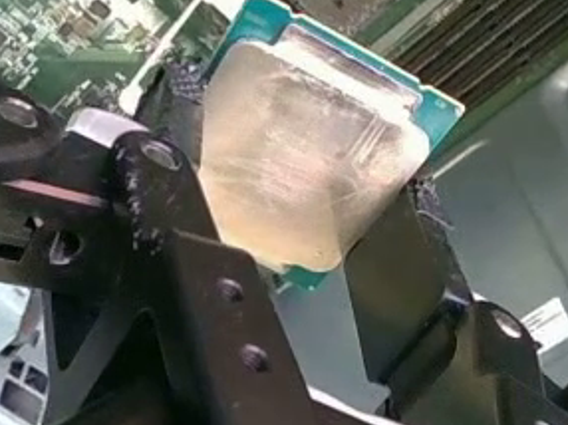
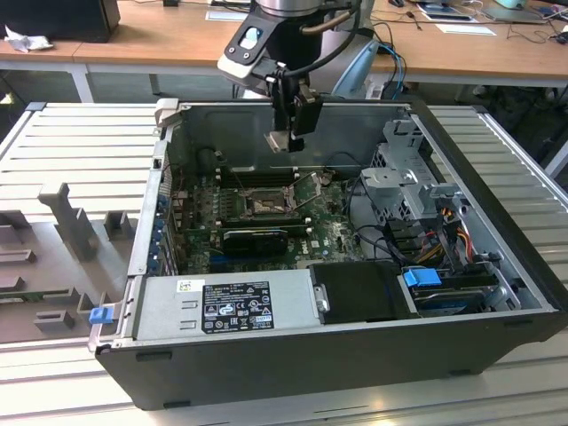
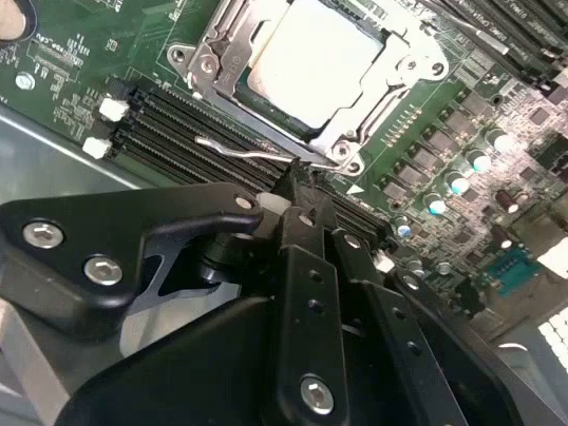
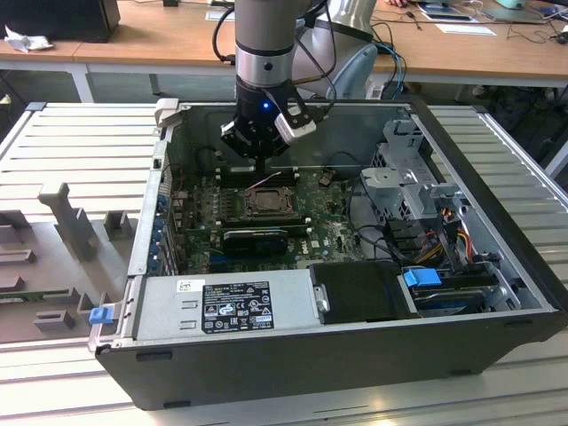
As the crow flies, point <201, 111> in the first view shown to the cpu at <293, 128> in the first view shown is 0.7 inches.
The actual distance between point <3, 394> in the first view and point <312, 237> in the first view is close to 8.0 inches.
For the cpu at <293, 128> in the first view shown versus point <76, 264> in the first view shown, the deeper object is the cpu at <293, 128> in the first view shown.
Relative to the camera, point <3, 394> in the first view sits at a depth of 12.1 inches.
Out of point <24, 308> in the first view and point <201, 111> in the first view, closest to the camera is point <201, 111> in the first view.
